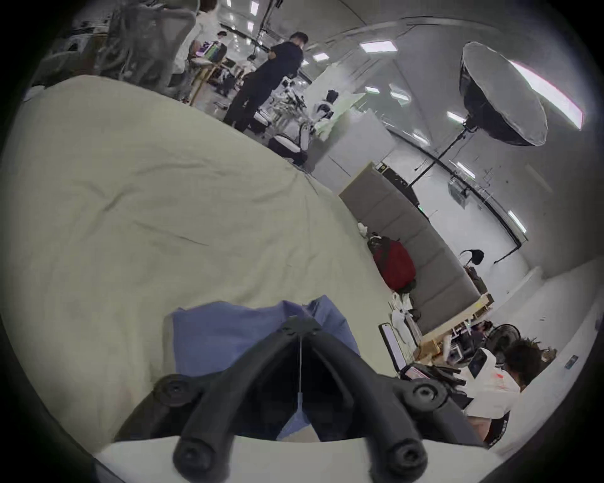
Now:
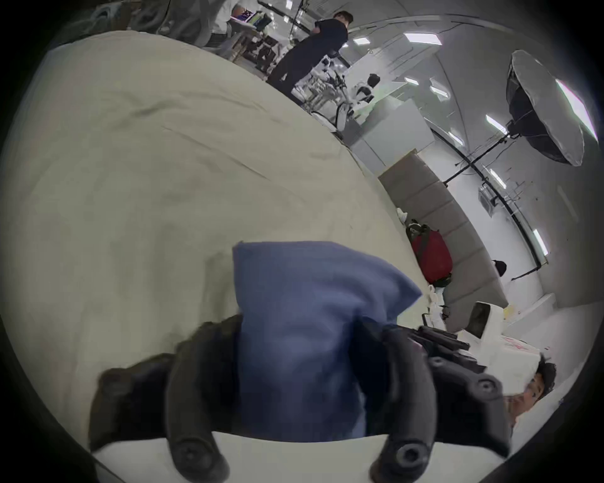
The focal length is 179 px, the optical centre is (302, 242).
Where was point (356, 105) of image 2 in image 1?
[317, 123]
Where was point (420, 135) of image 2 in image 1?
[380, 144]
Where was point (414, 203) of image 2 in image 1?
[375, 214]
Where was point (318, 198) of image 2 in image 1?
[255, 248]
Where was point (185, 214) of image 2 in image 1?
[151, 291]
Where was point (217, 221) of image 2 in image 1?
[171, 291]
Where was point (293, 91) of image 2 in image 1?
[256, 115]
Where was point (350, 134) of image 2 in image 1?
[314, 152]
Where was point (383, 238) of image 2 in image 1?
[330, 264]
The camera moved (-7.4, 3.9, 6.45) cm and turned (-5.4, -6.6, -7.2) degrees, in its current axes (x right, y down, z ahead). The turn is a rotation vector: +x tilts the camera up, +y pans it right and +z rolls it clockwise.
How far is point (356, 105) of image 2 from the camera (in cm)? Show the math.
Match in image 1: (317, 123)
Lens distortion: too large to triangulate
Depth by eye ~ 225.0 cm
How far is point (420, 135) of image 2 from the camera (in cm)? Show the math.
Match in image 1: (380, 144)
Lens distortion: too large to triangulate
Depth by eye ~ 246.9 cm
